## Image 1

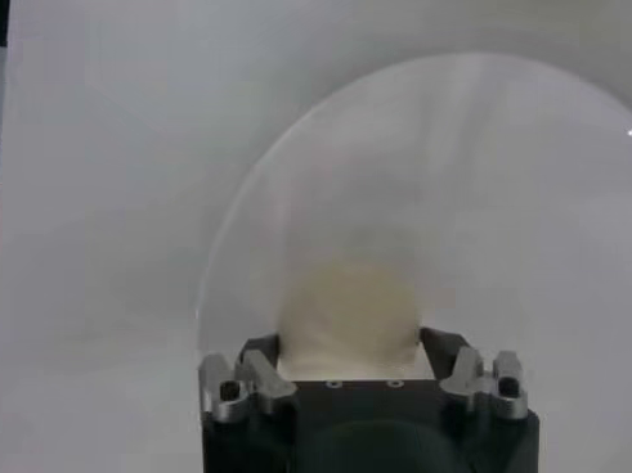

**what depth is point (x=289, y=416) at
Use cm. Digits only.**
14.7

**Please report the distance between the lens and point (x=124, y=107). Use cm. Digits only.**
22.8

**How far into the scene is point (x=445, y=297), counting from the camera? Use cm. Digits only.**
24.8

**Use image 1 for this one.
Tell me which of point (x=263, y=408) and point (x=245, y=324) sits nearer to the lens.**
point (x=263, y=408)

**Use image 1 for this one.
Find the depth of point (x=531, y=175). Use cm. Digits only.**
24.7

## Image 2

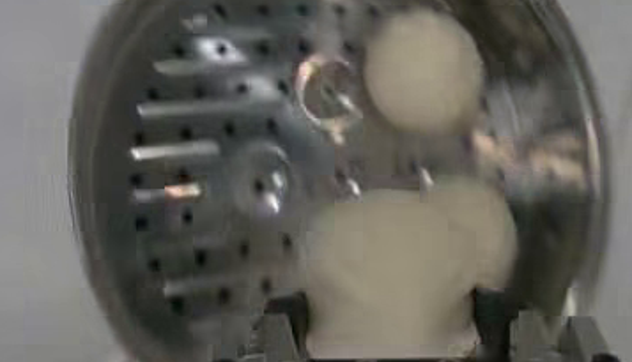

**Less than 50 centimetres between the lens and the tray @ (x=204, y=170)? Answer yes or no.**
Yes

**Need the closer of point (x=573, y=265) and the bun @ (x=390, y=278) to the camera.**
bun @ (x=390, y=278)

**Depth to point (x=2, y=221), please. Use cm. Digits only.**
43.3

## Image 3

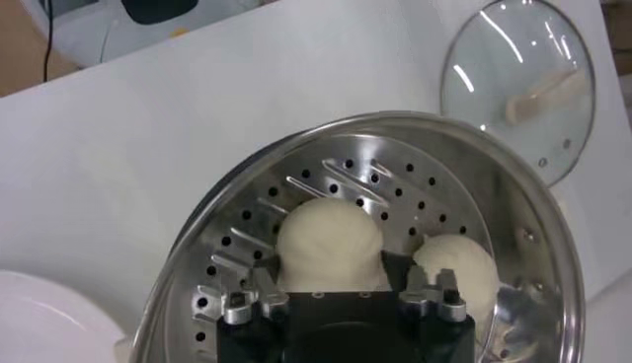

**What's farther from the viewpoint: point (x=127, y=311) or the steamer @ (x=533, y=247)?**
point (x=127, y=311)

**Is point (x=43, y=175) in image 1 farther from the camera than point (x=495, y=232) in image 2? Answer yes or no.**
No

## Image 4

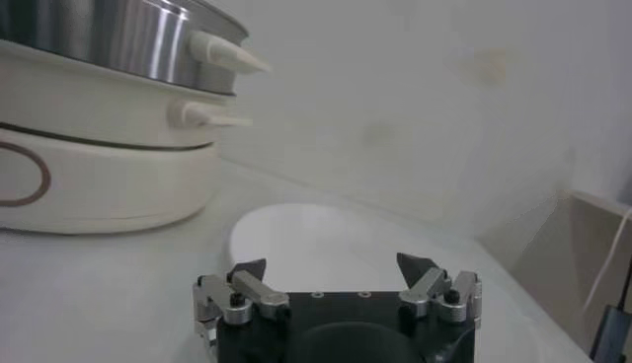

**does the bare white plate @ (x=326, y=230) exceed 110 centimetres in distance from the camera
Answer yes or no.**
No

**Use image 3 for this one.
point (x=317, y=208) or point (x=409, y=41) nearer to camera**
point (x=317, y=208)

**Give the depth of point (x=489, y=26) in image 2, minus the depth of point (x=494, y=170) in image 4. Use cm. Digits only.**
-26.9

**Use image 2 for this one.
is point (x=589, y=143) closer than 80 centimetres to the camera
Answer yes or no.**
Yes

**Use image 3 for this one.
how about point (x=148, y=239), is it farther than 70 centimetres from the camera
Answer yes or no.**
No

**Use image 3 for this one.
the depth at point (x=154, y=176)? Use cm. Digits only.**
34.8

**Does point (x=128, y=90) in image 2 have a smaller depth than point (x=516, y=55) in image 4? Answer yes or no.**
Yes

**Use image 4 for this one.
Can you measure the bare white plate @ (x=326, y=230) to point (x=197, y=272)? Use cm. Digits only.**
19.1

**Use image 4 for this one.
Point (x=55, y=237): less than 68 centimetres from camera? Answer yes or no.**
Yes

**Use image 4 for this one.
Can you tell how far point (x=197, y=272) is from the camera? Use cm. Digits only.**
29.0

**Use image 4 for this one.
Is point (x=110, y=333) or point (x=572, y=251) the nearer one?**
point (x=110, y=333)

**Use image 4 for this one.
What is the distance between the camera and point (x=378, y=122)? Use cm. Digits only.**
63.4

